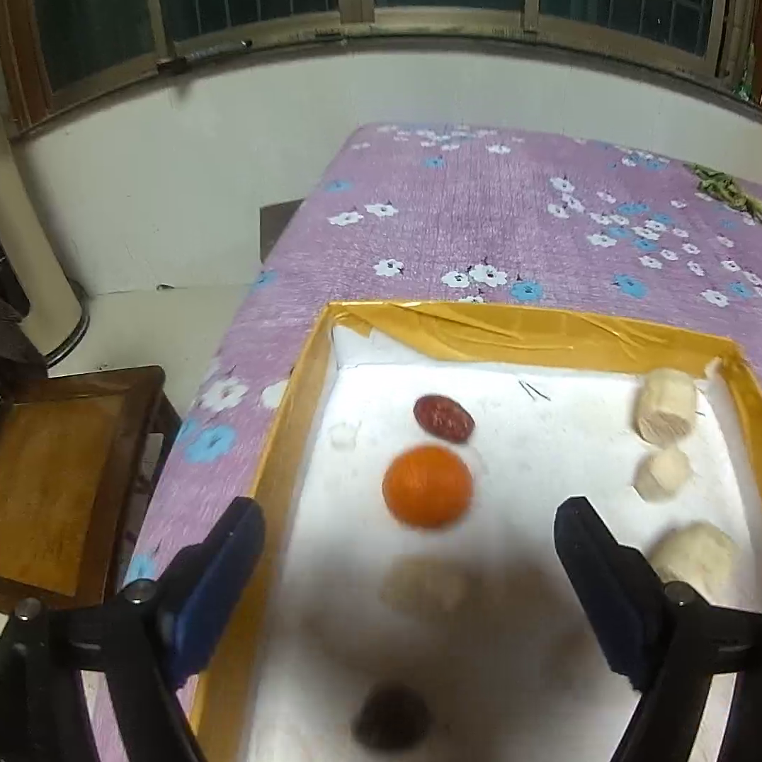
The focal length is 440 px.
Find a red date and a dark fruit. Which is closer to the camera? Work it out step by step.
Red date: at (445, 418), depth ~ 19.4 cm
Dark fruit: at (391, 717), depth ~ 10.9 cm
Depths: 10.9 < 19.4
Closer to the camera: dark fruit
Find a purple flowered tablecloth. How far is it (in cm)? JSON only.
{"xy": [486, 230], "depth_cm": 32.0}
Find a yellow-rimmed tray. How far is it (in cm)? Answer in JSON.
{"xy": [528, 329], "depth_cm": 20.8}
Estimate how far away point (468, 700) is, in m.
0.126
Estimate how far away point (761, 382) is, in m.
0.221
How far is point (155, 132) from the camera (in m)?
1.027
